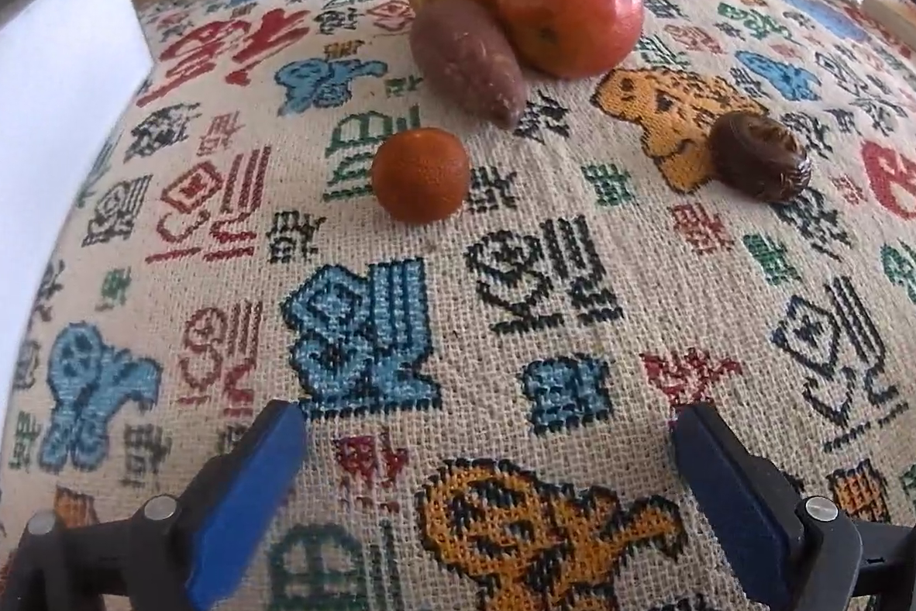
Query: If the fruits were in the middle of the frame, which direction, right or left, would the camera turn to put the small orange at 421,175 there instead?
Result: Left.
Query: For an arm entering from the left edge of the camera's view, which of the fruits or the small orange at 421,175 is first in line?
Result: The small orange.
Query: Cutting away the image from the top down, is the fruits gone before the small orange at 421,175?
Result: Yes.
